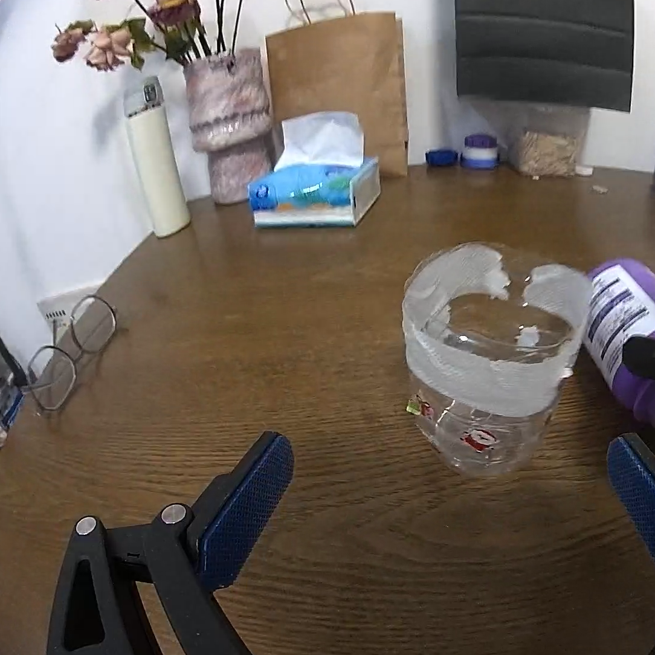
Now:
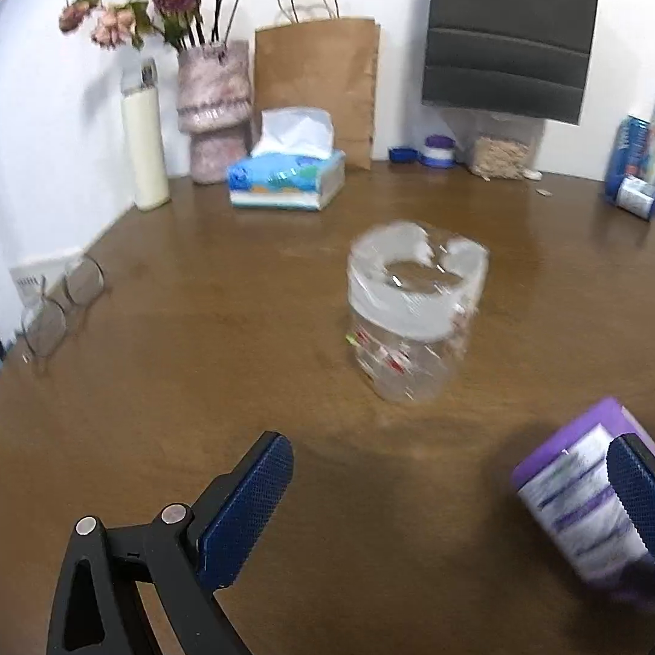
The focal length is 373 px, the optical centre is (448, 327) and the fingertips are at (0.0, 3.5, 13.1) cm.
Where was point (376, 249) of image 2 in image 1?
[436, 283]
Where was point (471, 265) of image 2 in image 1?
[566, 297]
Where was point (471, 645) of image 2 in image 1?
out of view
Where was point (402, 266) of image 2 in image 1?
[468, 299]
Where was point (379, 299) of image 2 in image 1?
[448, 359]
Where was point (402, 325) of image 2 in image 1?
[483, 395]
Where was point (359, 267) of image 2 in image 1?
[416, 315]
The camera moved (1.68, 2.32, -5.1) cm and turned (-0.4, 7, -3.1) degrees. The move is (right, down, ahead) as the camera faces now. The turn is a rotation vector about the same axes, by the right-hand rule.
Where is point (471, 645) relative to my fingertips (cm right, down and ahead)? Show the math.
In image 1: out of view, so can't triangulate
Estimated depth: about 12.1 cm
Right of the camera: about 1.0 cm
Down from the camera: about 14.2 cm
From the fingertips = (right, down, depth) - fingertips = (1.0, 14.2, 12.1) - (0.0, 3.5, 13.1) = (1.0, 10.7, -1.0) cm
Between the fingers? no
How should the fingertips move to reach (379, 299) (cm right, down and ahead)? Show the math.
In image 1: (448, 359)
Lens distortion: small
Corrected for the turn = (448, 359) rotated by (0.4, -7, 3.1) degrees = (401, 355)
Disparity in y = 355 - 299 = 56 px
Pixels from centre = 355 - 327 = 28 px
Depth = (focal length * move down - pixels from centre * move ahead) / disparity = (373 * 2.32 - 28 * (-5.1)) / 56 = (865.36 - (-142.8)) / 56 = 1008.16 / 56 = 18.0 cm
Right of the camera = (x - centre x) * depth / focal length = (379 - 448) * 18.0 / 373 = -3.3 cm
Down from the camera = (y - centre y) * depth / focal length = (299 - 327) * 18.0 / 373 = -1.4 cm
From the fingertips = (right, down, depth) - fingertips = (-3.3, -1.4, 18.0) - (0.0, 3.5, 13.1) = (-3.3, -4.9, 4.9) cm
Between the fingers? no
